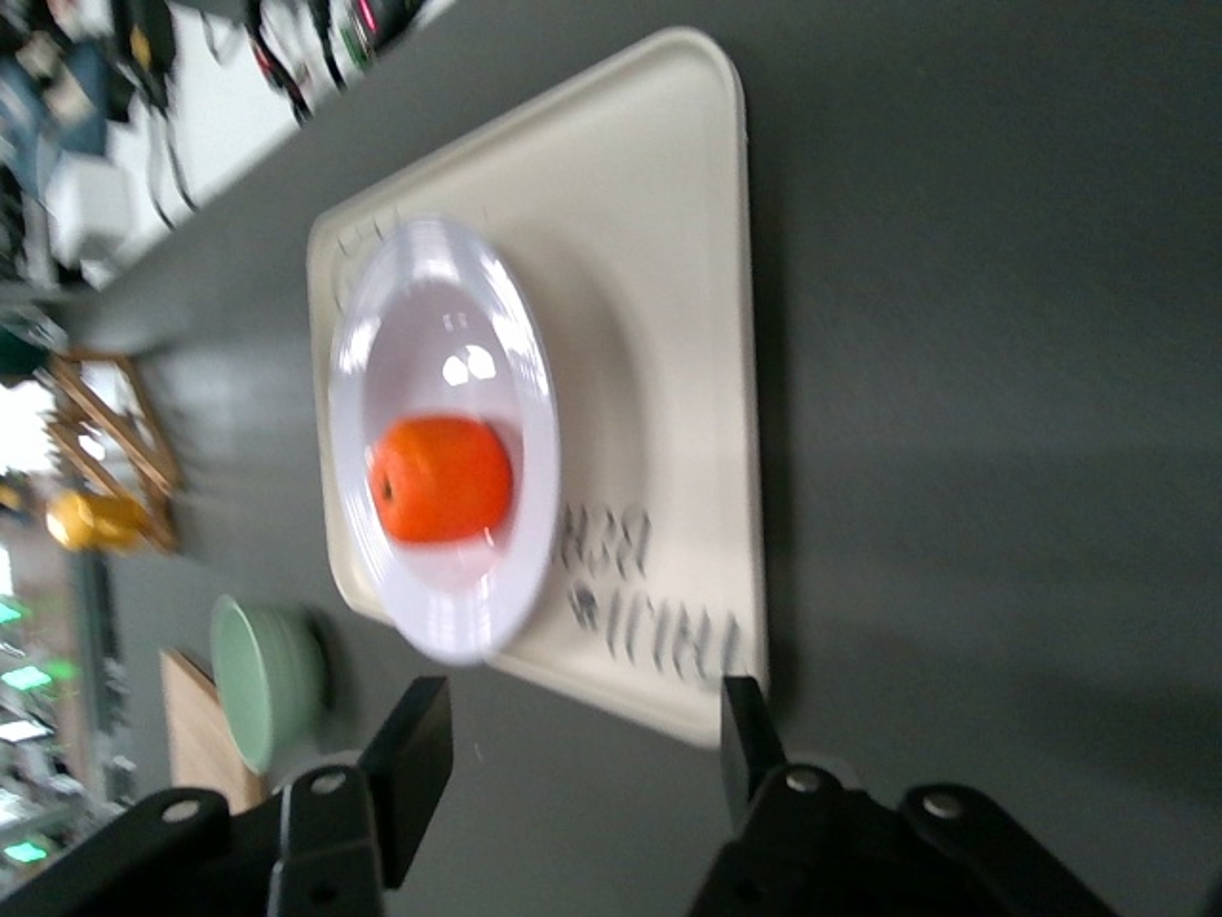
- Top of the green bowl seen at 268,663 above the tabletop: 5.3cm.
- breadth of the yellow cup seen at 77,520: 6.7cm.
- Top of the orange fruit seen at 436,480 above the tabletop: 6.4cm.
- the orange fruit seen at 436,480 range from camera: 33.9cm.
